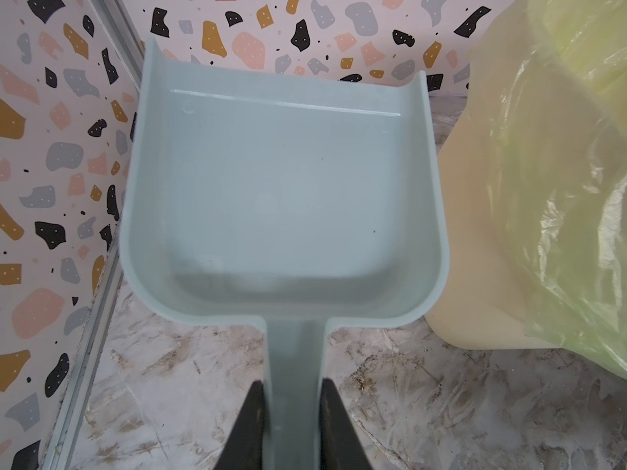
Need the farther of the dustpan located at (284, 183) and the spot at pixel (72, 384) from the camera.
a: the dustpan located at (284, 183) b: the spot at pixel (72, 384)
b: the spot at pixel (72, 384)
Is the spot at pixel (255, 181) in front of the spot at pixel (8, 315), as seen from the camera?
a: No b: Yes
b: Yes
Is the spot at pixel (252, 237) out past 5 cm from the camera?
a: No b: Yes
b: Yes
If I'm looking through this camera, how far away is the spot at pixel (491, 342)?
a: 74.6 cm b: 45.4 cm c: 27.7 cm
c: 27.7 cm
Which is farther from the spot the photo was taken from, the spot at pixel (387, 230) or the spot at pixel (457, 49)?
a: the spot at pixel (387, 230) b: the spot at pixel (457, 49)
b: the spot at pixel (457, 49)
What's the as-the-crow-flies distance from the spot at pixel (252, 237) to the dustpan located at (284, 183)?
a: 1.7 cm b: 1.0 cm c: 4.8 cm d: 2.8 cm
d: 2.8 cm
